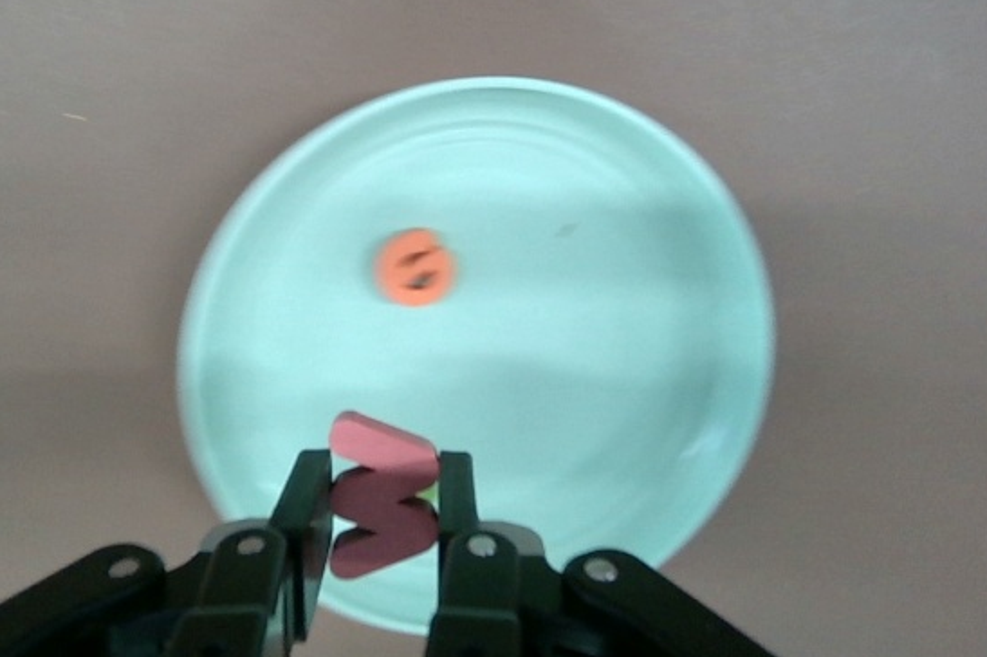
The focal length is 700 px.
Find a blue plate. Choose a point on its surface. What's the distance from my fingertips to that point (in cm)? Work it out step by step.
Where the fingertips would meet: pixel (388, 495), depth ≈ 16.4 cm
Blue plate: pixel (592, 356), depth ≈ 25.9 cm
Ahead = object depth - fingertip depth = 25.9 - 16.4 = 9.5 cm
Right of the fingertips ≈ 7.0 cm
Down from the fingertips ≈ -1.7 cm
Distance = √(ahead² + right² + down²) = √(9.5² + 7.0² + (-1.7)²) = 11.9 cm
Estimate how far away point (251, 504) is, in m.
0.24
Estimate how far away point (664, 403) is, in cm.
26.1
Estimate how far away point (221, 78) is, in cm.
23.0
